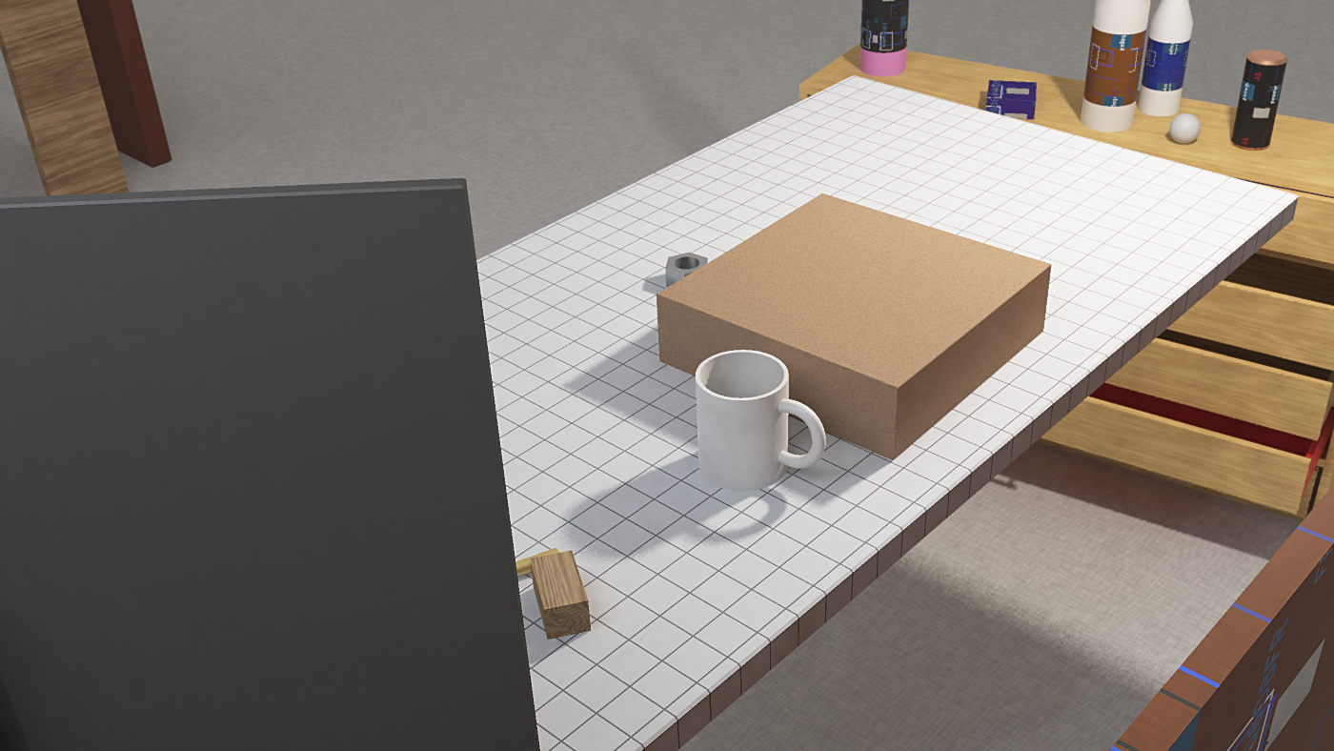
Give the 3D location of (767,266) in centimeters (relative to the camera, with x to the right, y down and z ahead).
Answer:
(8.8, -9.5, 123.1)

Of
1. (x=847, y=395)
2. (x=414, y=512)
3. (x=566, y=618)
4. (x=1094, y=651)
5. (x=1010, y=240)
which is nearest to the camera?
(x=414, y=512)

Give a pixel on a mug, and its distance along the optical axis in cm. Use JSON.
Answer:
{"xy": [749, 425], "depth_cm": 104.3}

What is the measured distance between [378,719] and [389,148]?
302.9cm

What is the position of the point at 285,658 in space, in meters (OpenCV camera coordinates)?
(-0.175, 0.129, 0.646)

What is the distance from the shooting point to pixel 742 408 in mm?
1035

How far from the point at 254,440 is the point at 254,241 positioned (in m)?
0.093

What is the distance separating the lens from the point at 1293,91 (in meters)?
3.614

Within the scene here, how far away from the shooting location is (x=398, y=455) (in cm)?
58.5

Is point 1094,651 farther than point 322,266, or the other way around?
point 1094,651

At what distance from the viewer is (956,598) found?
6.817 ft

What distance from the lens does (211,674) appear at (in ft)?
2.135

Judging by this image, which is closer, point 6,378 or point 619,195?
point 6,378

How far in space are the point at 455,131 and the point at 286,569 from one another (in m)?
3.115

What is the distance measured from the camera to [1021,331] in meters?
1.213

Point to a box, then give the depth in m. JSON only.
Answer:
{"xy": [861, 316], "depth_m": 1.153}

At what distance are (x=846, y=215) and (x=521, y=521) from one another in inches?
17.78

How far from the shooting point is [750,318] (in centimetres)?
115.8

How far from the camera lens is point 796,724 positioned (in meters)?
1.883
